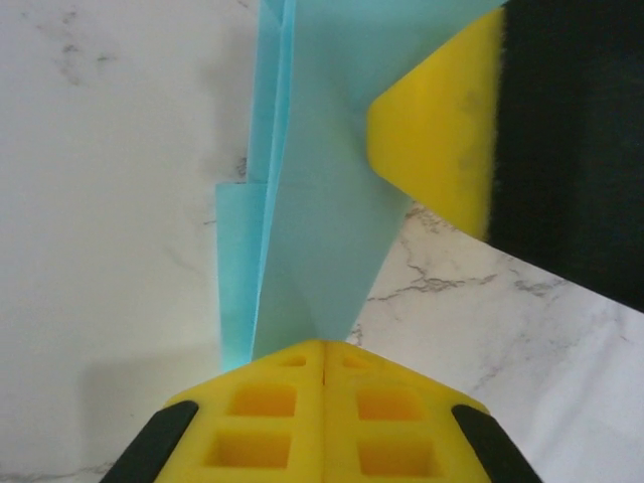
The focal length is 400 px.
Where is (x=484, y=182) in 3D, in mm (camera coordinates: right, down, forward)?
(26, -9, 63)

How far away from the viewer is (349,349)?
0.275 ft

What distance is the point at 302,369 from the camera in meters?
0.075

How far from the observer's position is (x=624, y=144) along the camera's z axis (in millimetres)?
52

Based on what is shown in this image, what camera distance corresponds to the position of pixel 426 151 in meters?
0.072

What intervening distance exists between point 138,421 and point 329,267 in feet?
0.176

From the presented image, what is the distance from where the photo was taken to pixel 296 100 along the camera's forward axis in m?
0.088

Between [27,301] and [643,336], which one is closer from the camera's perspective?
[27,301]

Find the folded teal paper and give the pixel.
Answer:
(322, 201)

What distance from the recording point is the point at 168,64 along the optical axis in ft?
0.255

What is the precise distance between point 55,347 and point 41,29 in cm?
5.8

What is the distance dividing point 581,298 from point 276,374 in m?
0.128

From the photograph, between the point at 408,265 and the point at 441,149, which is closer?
the point at 441,149

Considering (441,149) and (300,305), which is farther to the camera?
(300,305)

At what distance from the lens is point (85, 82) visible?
7.2 cm

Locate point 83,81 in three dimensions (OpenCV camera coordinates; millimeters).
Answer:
(-44, -29, 72)

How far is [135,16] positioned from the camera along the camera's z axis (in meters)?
0.074

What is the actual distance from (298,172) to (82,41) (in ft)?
0.156
